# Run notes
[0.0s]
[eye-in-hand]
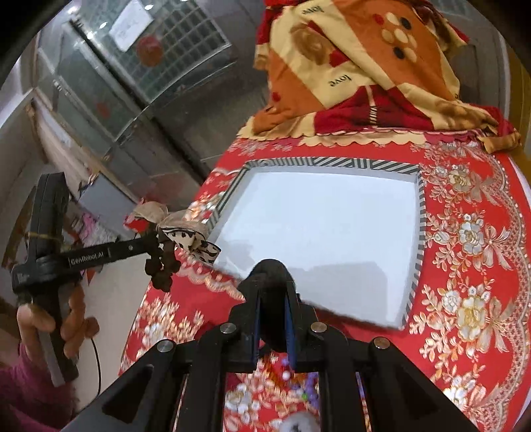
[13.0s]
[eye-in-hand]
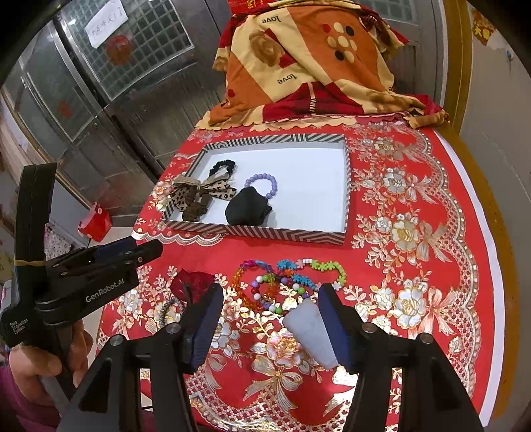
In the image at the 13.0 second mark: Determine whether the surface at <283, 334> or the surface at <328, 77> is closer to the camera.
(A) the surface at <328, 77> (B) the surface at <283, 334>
B

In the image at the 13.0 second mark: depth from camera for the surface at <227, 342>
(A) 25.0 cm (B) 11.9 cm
A

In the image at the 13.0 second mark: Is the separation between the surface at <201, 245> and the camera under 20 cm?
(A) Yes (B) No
B

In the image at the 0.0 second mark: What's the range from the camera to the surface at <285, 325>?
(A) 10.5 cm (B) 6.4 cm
A

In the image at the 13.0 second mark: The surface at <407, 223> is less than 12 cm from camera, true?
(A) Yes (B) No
B

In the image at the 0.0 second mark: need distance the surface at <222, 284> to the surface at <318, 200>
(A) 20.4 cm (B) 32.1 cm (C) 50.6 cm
A

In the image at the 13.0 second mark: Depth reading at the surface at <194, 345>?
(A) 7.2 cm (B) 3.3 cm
A

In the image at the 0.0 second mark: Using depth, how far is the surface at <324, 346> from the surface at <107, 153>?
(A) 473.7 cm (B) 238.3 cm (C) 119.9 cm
B

